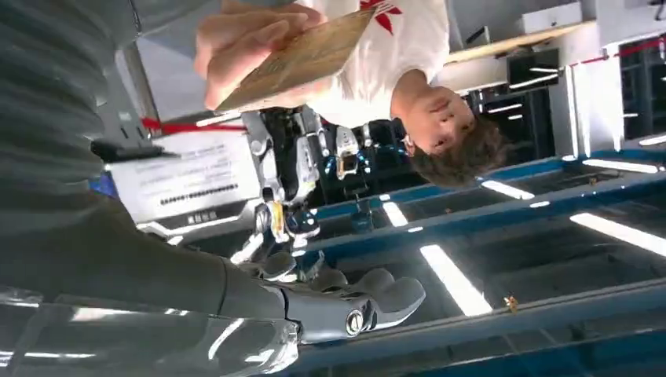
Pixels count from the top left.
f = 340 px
* **nearer to lens (point (594, 317) / point (506, 19)):** Point (594, 317).
* **dist point (506, 19) to point (467, 331):** 2.54 m.
* **d(point (594, 317), point (605, 314)):** 0.07 m.
* **depth reading for point (567, 320):** 2.26 m.
* **point (605, 314)-point (561, 23) closer to camera:** Point (605, 314).
* **camera depth of point (544, 355):** 2.12 m.
* **point (467, 331) depth from viewpoint:** 2.38 m.
* **dist point (561, 23) to point (567, 320):** 2.27 m.
